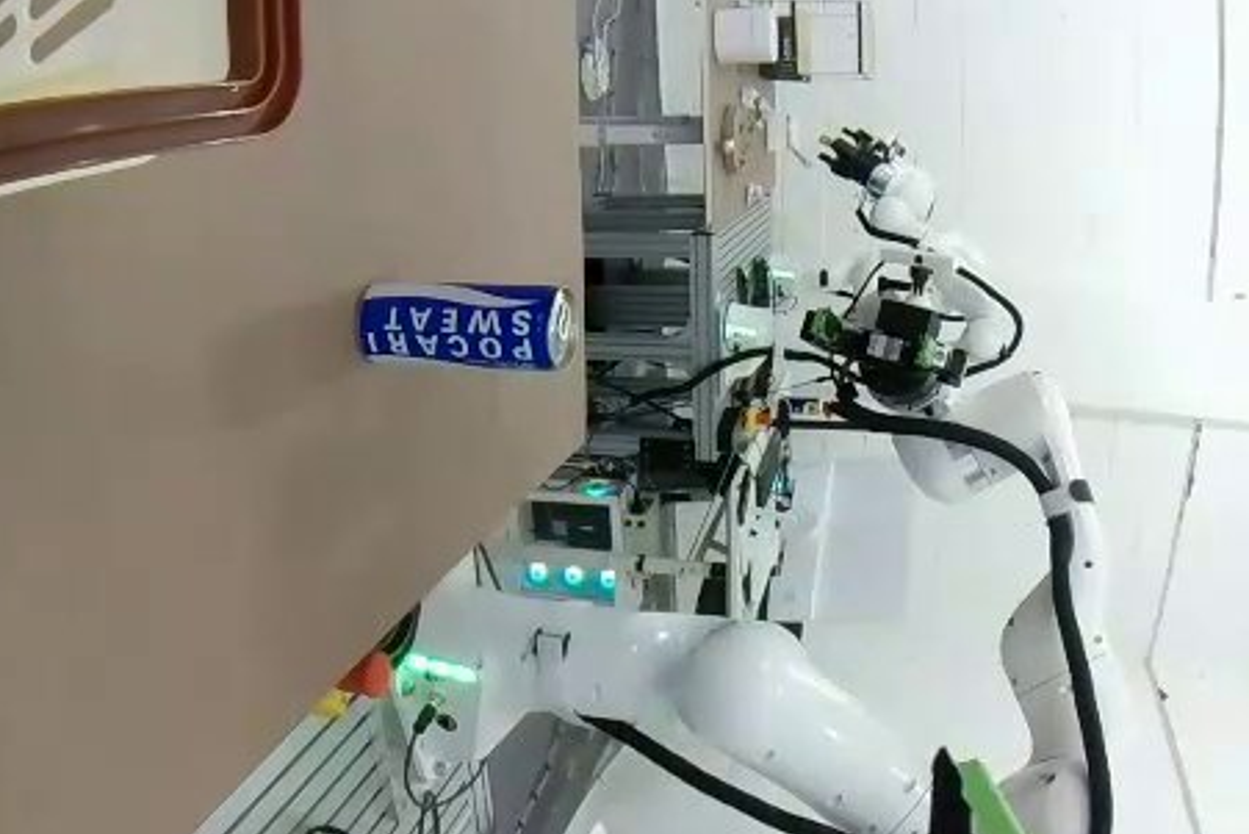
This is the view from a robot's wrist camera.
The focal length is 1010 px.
**Question:** Along whichever side is longest, how long is the blue Pocari Sweat can? Reply in plain English.
**Answer:** In real life, the blue Pocari Sweat can is about 13.6 cm long.

**Question:** I'm curious how wide the blue Pocari Sweat can is. Reply in plain English.
**Answer:** To fit around the blue Pocari Sweat can, the fingers should spread 4.7 cm.

